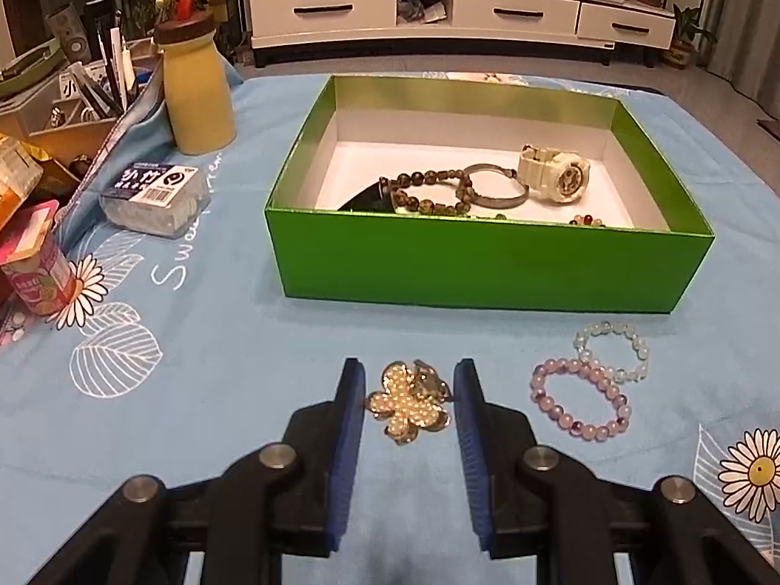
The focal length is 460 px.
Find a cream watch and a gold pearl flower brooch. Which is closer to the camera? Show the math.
Cream watch: pixel (556, 175), depth ≈ 35.1 cm
Gold pearl flower brooch: pixel (413, 395), depth ≈ 11.6 cm
Comparison: 11.6 < 35.1
Closer: gold pearl flower brooch
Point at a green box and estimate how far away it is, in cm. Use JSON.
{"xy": [334, 255], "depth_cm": 26.4}
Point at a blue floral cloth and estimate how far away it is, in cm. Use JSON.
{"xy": [183, 359], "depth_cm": 25.2}
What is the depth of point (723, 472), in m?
0.198
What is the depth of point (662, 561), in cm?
5.3
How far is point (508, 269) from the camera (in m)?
0.264
